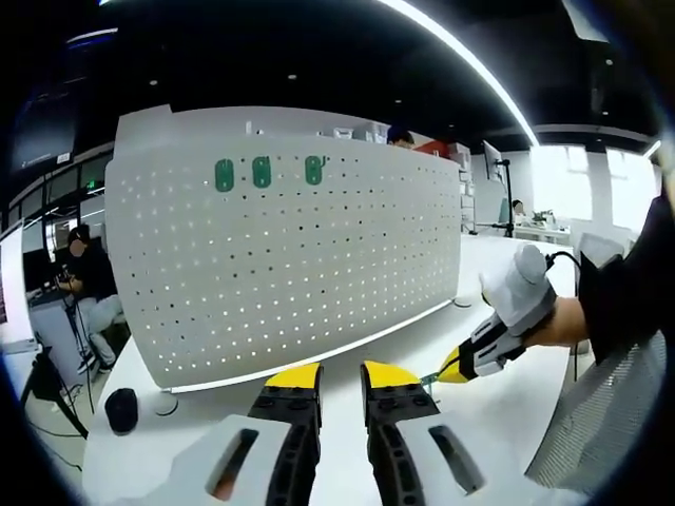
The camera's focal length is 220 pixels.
Prompt: depth from camera for point 507,391
(Unit: millimeters)
Response: 213 mm

Prompt: Calculate the distance from point 349,187 to point 479,139. (Unit: millimeters)
Response: 5257 mm

Prompt: Work out how far point 351,155 is from the camera's viewpoint. (Unit: millimeters)
Response: 335 mm

Prompt: Based on this photo, what's the distance between point 304,287 and point 481,358 in millimeters?
Response: 262 mm

Prompt: distance from point 351,155 to point 507,391 in millimeters?
Response: 445 mm

Prompt: what depth is point 272,109 at
(Unit: millimeters)
Response: 2436 mm

